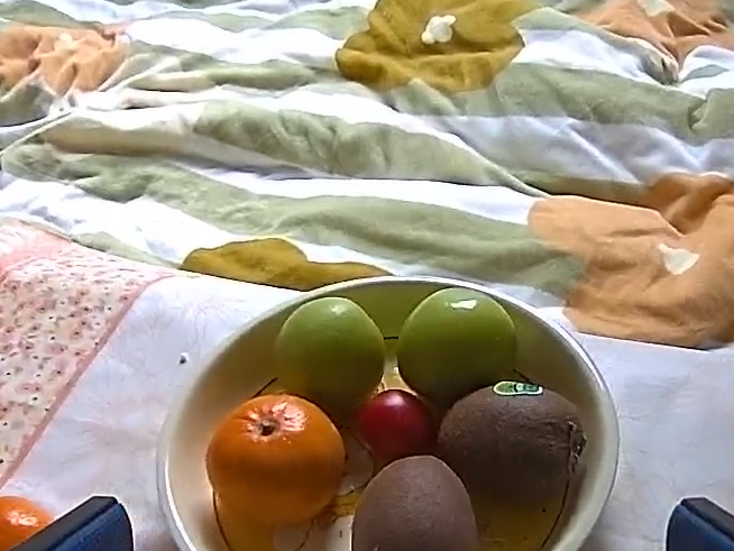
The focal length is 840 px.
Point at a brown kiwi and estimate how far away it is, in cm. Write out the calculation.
Position in the image: (414, 541)
Endpoints: (352, 533), (477, 533)
Size in the image = 477 − 352 = 125 px
Real size ≈ 4.9 cm
Depth = focal length × real size ÷ size in the image = 840 × 4.9 ÷ 125 = 32.9 cm
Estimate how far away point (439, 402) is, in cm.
38.0
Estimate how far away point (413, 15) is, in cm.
106.4
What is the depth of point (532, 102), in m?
0.89
